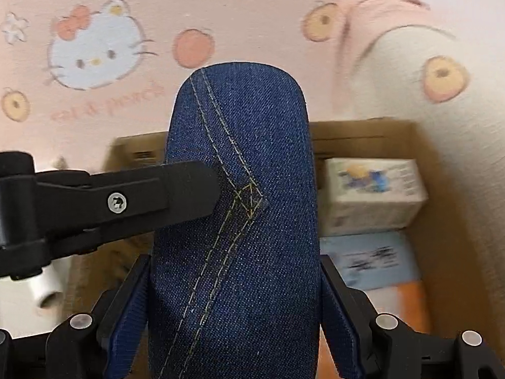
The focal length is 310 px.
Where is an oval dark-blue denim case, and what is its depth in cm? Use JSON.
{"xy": [233, 314], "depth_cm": 9.4}
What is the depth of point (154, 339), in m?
0.099
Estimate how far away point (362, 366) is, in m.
0.061
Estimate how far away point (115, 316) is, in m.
0.076
